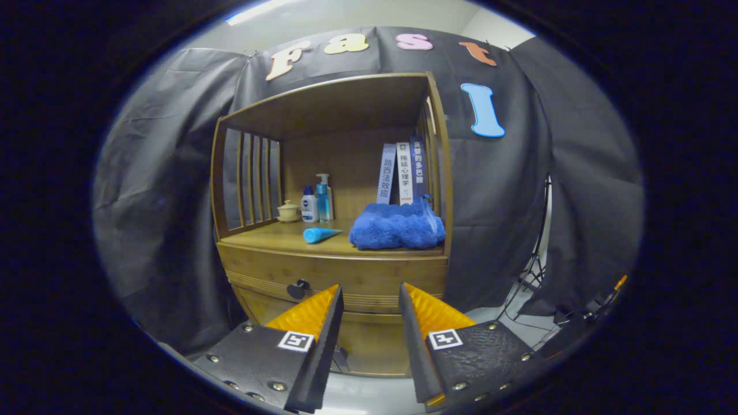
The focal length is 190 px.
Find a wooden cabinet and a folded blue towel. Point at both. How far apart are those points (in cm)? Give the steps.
Wooden cabinet: pixel (341, 271), depth ≈ 31.9 cm
Folded blue towel: pixel (398, 226), depth ≈ 30.7 cm
Offset across the image ≈ 13.5 cm
Depth offset = 31.9 − 30.7 = 1.2 cm
Straight-line distance = √(offset across the image² + depth offset²) = √(13.5² + 1.2²) = 13.6 cm
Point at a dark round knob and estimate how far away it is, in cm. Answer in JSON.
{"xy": [298, 289], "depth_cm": 30.2}
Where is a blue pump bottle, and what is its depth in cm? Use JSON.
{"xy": [323, 199], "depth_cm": 61.5}
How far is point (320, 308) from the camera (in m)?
0.103
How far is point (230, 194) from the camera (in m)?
0.682
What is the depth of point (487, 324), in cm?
6.5
